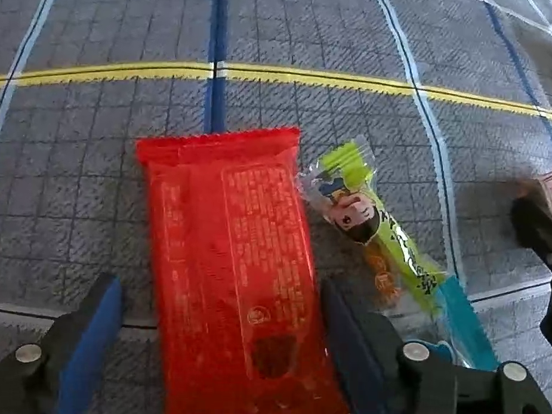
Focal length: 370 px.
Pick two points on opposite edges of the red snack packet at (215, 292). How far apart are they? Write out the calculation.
Actual size ~ 5.1 cm
Endpoints: (157, 297), (314, 284)
Size in the image = sqrt((314 - 157)**2 + (297 - 284)**2) = 158 px
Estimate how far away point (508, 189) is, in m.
0.147
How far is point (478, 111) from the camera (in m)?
0.165
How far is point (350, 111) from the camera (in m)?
0.157
